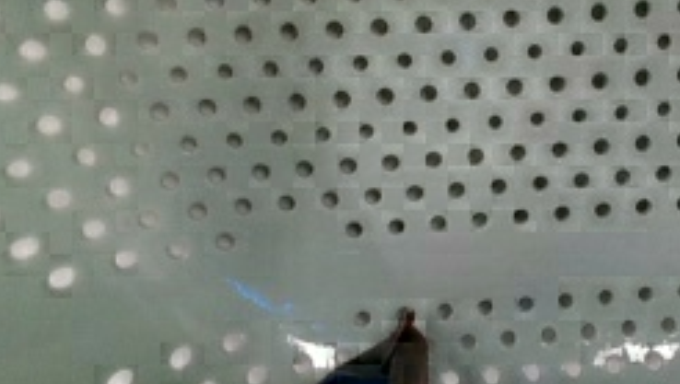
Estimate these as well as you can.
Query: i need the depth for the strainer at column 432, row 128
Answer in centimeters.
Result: 17.4 centimeters
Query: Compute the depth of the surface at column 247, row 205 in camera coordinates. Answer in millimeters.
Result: 181 millimeters
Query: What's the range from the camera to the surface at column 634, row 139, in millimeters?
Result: 170 millimeters
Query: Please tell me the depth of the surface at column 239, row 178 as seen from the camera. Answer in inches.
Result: 7.0 inches
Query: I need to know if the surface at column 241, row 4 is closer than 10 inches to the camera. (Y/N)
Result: Y
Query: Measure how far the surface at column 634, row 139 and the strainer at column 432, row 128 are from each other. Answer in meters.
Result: 0.042 meters
